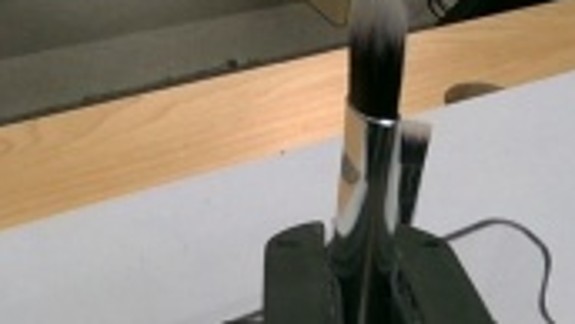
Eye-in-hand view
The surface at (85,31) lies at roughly 162.2 cm from the camera.
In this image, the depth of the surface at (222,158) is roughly 36.4 cm.
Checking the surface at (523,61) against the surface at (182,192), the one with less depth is the surface at (182,192).
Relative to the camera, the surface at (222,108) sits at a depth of 39.9 cm.
